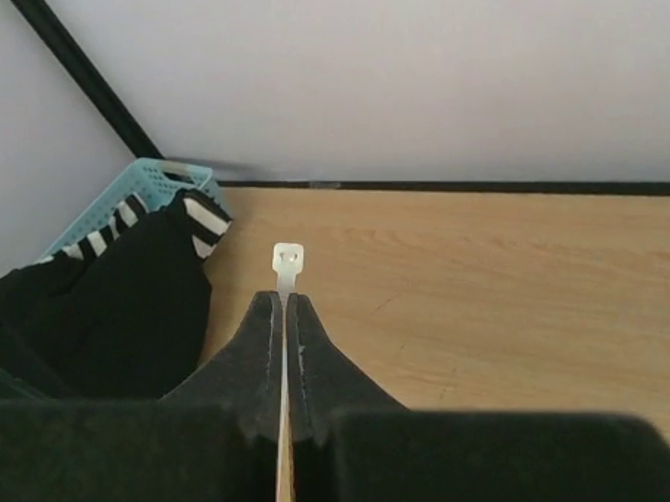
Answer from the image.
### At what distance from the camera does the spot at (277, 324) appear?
It's 0.117 metres away.

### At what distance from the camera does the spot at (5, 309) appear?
It's 0.680 metres away.

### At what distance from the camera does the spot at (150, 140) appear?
It's 0.956 metres away.

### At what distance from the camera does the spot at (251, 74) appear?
It's 0.731 metres away.

